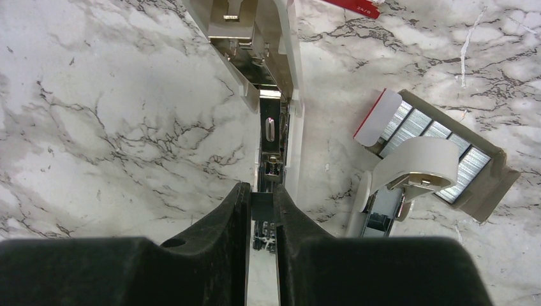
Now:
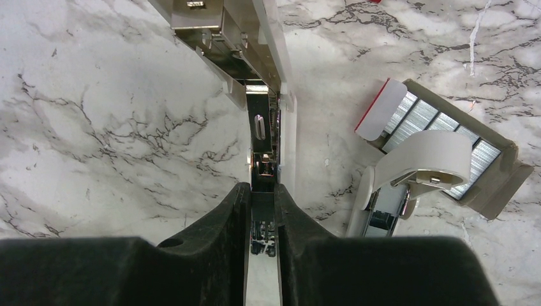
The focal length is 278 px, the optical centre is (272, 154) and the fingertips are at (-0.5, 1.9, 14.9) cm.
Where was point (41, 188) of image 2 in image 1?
[54, 189]
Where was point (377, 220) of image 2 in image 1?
[374, 222]
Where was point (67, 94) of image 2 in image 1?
[82, 100]
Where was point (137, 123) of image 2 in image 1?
[148, 128]
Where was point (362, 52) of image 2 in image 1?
[361, 64]
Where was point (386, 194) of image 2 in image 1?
[383, 197]
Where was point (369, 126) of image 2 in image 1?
[366, 133]
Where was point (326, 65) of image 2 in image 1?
[327, 76]
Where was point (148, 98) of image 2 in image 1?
[159, 105]
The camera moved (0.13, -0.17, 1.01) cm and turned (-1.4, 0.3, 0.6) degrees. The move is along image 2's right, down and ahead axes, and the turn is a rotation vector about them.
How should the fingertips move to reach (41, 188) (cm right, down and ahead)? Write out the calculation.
In image 1: (54, 189)
Lens distortion: small
Without the rotation = (54, 189) rotated by (1.4, -0.3, -0.6) degrees = (53, 185)
Shift in x = 53 - 41 = 12 px
Pixels from centre = 53 - 272 = -219 px
Depth = (focal length × move right - pixels from centre × move ahead) / shift = (278 × 0.13 - (-219) × 1.01) / 12 = (36.14 - (-221.19)) / 12 = 257.33 / 12 = 21.4 cm
Right of the camera ≈ -18.1 cm
Down from the camera ≈ 2.6 cm
Offset = (right, down, depth) - fingertips = (-18.1, 2.6, 21.4) - (-0.5, 1.9, 14.9) = (-17.6, 0.7, 6.5) cm
Between the fingers? no
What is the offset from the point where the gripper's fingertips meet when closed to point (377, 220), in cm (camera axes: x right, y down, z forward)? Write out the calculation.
In image 1: (374, 222)
Lens distortion: small
Without the rotation = (374, 222) rotated by (1.4, -0.3, -0.6) degrees = (372, 214)
Shift in y = 214 - 220 = -6 px, too small to triangulate
Depth ≈ 15.7 cm
Right of the camera = (x - centre x) × depth / focal length = (377 - 272) × 15.7 / 278 = 5.9 cm
Down from the camera = (y - centre y) × depth / focal length = (220 - 154) × 15.7 / 278 = 3.7 cm
Offset = (right, down, depth) - fingertips = (5.9, 3.7, 15.7) - (-0.5, 1.9, 14.9) = (6.4, 1.8, 0.8) cm
Between the fingers? no
